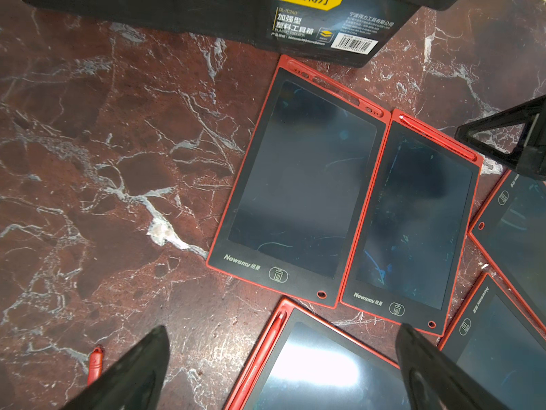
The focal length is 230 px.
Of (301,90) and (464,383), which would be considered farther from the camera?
(301,90)

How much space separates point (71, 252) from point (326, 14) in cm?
29.2

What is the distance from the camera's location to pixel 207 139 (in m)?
0.231

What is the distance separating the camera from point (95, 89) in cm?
21.5

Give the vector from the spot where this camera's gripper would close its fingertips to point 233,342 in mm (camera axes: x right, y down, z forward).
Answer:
(-42, 76, 131)

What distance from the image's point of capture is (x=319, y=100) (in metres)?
0.253

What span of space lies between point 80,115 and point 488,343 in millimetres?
509

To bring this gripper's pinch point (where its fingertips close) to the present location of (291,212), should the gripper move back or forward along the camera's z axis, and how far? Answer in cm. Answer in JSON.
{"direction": "forward", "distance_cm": 14.5}

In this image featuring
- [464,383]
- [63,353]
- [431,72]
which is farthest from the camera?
[431,72]

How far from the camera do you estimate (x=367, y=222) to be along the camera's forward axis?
0.841 feet

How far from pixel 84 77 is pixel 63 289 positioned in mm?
176

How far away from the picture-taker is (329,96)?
0.838ft

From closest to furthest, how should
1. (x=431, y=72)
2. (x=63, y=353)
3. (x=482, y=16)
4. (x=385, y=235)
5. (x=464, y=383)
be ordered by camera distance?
(x=464, y=383), (x=63, y=353), (x=385, y=235), (x=431, y=72), (x=482, y=16)

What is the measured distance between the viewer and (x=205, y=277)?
0.739 ft

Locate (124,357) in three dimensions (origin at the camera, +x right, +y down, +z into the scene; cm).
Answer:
(-4.9, 4.7, 7.8)

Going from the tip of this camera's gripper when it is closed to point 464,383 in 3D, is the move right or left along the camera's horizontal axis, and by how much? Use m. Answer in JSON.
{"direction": "right", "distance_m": 0.050}

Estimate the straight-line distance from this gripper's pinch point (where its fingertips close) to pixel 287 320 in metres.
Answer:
0.152

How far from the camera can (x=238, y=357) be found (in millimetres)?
227

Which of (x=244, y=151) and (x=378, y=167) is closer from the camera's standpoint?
(x=244, y=151)

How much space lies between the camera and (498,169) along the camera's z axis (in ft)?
0.989

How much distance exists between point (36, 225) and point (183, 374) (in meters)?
0.177

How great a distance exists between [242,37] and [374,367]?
35.3 centimetres

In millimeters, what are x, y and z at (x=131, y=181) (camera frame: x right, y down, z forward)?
(-130, -21, 217)

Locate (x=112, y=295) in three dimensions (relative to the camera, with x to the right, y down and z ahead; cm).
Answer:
(-14.2, 7.5, 21.0)

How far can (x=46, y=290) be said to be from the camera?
201mm

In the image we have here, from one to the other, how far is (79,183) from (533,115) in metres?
0.415

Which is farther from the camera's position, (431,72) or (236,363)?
(431,72)
